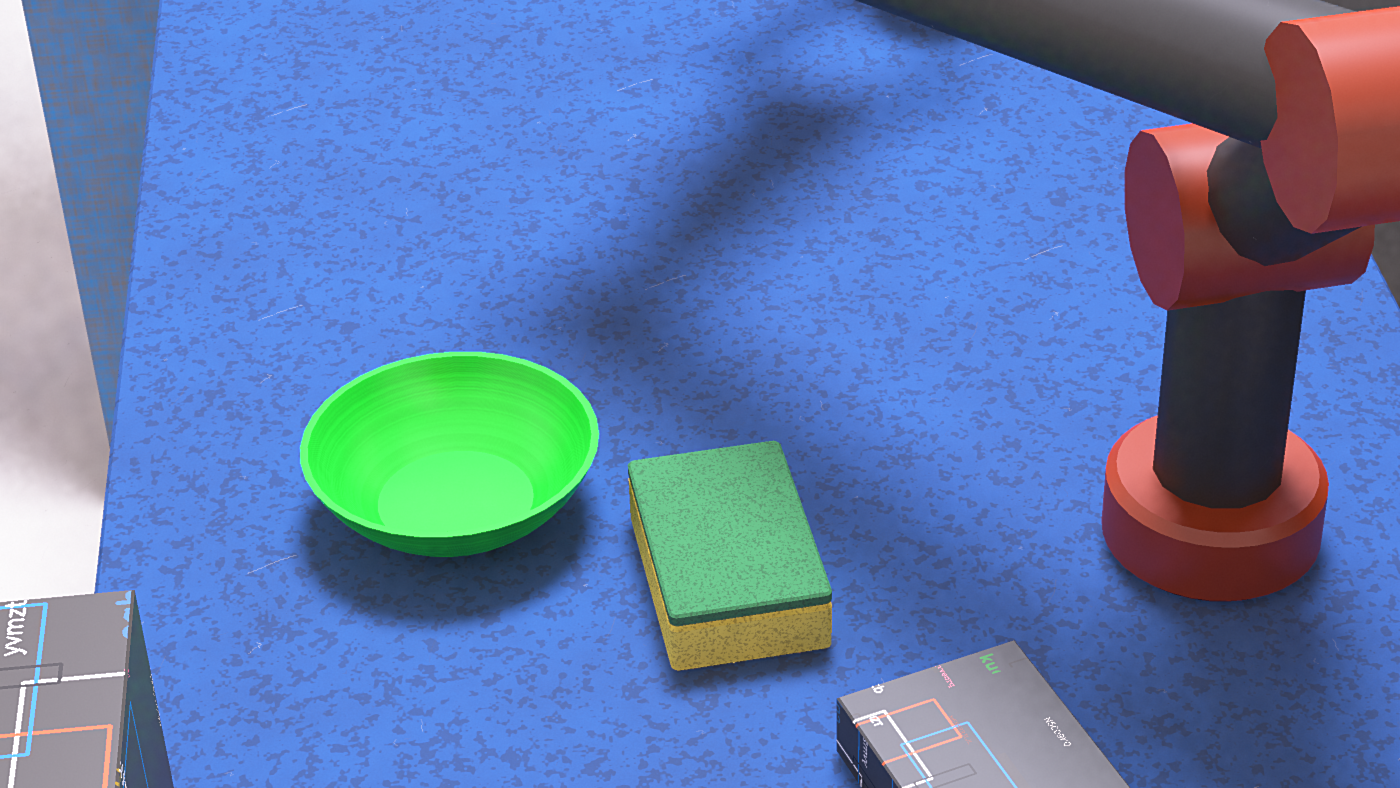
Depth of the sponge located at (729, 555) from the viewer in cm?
106.3 centimeters

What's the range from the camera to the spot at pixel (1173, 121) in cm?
135.6 centimeters

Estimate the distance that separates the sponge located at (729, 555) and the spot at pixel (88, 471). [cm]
151.5 centimeters

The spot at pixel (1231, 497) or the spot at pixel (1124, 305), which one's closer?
the spot at pixel (1231, 497)

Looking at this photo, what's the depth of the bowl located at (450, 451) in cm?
115.9 centimeters

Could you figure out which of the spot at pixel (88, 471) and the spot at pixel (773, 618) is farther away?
the spot at pixel (88, 471)

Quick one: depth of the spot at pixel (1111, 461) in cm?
109.7 centimeters

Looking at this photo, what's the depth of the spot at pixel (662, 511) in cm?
108.5 centimeters

